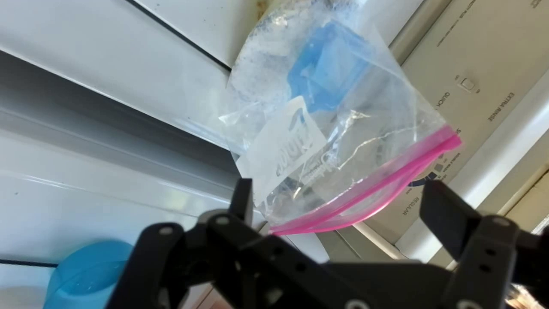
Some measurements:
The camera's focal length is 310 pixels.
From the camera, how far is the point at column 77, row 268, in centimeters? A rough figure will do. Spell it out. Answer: Thirty-four centimetres.
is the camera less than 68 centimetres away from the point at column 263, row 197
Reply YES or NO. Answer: YES.
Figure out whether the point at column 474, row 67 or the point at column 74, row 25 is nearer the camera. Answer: The point at column 74, row 25.
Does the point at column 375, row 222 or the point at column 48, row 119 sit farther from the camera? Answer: The point at column 375, row 222.
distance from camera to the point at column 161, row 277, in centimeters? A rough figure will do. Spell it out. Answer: Nine centimetres.
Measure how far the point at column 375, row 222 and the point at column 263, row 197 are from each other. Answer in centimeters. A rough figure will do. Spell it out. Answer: Twenty-four centimetres.
